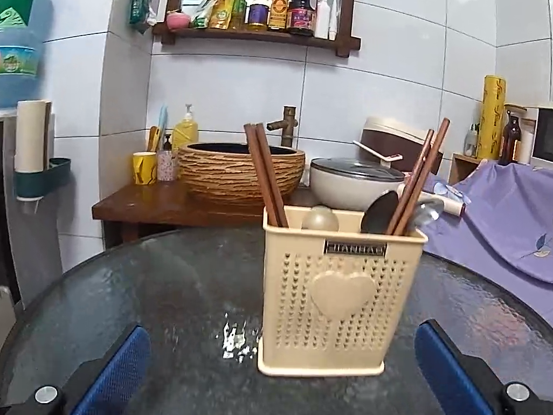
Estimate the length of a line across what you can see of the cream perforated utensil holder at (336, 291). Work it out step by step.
Actual size ≈ 17.1 cm
Edges: (339, 375), (345, 210)
Size in the image = √((345 - 339)² + (375 - 210)²) = 165 px
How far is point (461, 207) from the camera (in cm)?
78.6
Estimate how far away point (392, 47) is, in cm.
114.5
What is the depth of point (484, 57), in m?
1.167
